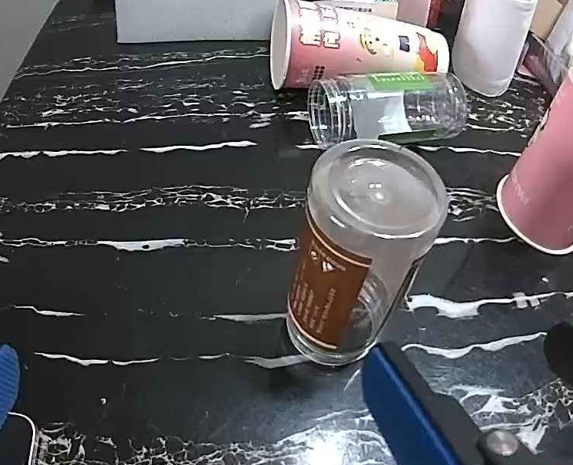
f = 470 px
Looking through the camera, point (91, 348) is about 0.257 meters away.
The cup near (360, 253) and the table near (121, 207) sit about 0.208 meters from each other.
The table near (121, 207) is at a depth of 0.328 meters.
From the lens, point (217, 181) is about 0.353 meters away.
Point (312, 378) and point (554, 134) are 0.235 meters apart.
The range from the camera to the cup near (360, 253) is 0.184 meters.
